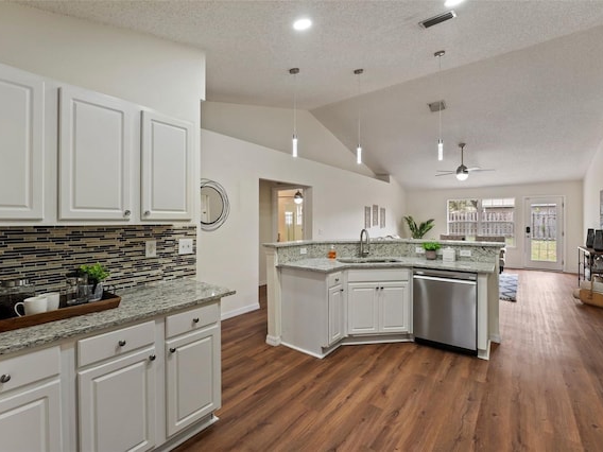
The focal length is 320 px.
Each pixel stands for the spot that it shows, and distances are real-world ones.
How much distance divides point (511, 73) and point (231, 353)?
196 inches

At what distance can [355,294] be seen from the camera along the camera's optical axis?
11.0ft

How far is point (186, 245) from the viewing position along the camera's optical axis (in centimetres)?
254

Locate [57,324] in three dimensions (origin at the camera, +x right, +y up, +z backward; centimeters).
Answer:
(-114, -46, -145)

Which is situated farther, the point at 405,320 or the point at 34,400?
the point at 405,320

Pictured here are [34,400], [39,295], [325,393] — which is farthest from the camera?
[325,393]

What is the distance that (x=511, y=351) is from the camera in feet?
10.7

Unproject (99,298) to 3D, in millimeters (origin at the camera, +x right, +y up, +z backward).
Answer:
(-1138, -409, -1750)

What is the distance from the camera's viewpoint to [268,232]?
6.33 metres

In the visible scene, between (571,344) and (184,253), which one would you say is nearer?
(184,253)

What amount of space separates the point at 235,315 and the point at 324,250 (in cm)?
162

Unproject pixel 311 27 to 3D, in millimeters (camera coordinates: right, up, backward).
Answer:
(75, 1546, -2475)

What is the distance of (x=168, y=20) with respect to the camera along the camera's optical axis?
2207 millimetres

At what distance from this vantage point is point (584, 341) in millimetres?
3572

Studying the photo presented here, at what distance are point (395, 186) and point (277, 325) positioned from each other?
750 centimetres

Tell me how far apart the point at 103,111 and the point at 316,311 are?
93.3 inches

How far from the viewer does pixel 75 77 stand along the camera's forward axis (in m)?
1.97

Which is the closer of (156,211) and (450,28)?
(156,211)

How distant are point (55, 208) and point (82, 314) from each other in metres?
0.56

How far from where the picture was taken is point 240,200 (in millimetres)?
4496

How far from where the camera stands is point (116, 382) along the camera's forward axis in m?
1.53

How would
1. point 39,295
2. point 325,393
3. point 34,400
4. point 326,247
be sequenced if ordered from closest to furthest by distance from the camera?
1. point 34,400
2. point 39,295
3. point 325,393
4. point 326,247

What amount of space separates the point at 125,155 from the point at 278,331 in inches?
91.7
